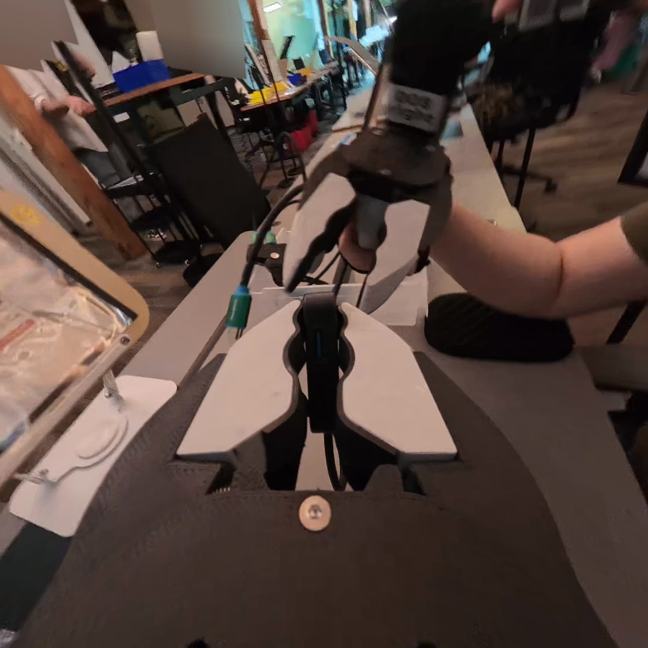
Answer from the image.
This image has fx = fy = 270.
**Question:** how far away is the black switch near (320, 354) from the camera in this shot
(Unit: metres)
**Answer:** The camera is 0.112 meters from the black switch near (320, 354).

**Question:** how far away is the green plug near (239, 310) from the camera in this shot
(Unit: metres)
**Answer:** The camera is 0.195 meters from the green plug near (239, 310).

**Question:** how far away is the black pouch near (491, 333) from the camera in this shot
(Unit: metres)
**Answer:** The camera is 0.390 meters from the black pouch near (491, 333).

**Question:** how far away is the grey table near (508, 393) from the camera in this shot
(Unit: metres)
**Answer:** The camera is 0.346 meters from the grey table near (508, 393).

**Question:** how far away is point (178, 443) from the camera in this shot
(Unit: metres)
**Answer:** The camera is 0.066 meters from point (178, 443).

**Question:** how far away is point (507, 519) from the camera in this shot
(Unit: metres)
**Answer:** The camera is 0.052 meters from point (507, 519).

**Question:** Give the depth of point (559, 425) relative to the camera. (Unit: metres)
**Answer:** About 0.308 meters from the camera.

